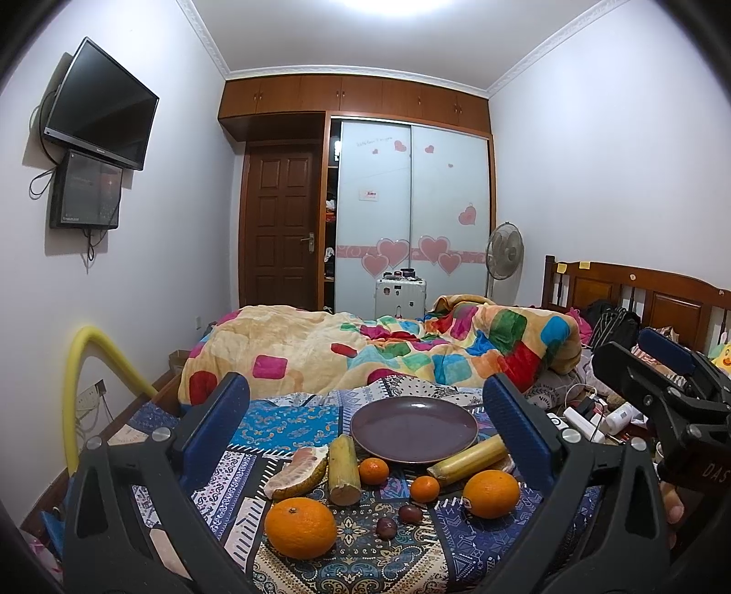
Q1. what is distance of point (x=284, y=416) to the camera
A1. Around 0.431 m

Q2. Would you say point (x=307, y=372) sits under 2 m away from the camera? (Y/N)
A2. Y

Q3. Can you tell me whether the fleece blanket located at (x=366, y=352) or the round glazed plate located at (x=414, y=430) is closer to the camera?
A3. The round glazed plate

Q4. Tell me the distance from the viewpoint to the cut cane sticks located at (x=344, y=469).
A4. Around 0.275 m

Q5. How far off is point (x=158, y=211) from whoever took this picture?
A5. Around 1.311 m

Q6. how about point (x=484, y=167), is it farther than 4 m from the camera
(Y/N)
A6. N

Q7. How far from the camera would you say point (x=296, y=148) is?
A7. Around 2.622 m

